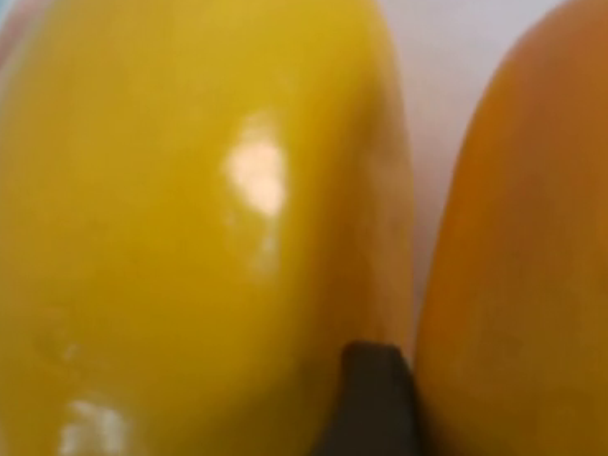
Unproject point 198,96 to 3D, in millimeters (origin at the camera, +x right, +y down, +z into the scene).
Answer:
(-13, -16, 119)

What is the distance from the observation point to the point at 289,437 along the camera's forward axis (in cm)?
11.9

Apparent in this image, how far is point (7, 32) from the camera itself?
0.176 meters

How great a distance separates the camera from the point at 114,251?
0.114 metres

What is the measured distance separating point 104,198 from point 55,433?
0.028m

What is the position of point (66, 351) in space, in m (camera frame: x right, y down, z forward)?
(-0.027, 0.014, 0.114)

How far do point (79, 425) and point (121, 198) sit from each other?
2.6 cm

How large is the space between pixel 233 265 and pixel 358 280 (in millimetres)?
20

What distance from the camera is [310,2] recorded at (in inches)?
5.11

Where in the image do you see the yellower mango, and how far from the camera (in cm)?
[177, 231], 11.4 cm

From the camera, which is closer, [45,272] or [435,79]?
[45,272]

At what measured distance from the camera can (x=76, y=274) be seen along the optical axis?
11.5 centimetres

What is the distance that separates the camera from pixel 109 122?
0.390ft

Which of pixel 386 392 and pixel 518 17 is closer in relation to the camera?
pixel 386 392

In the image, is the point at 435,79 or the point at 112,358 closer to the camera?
the point at 112,358

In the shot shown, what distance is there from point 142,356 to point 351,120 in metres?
0.041

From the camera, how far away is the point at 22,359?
116 mm

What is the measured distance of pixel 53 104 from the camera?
12.2 cm
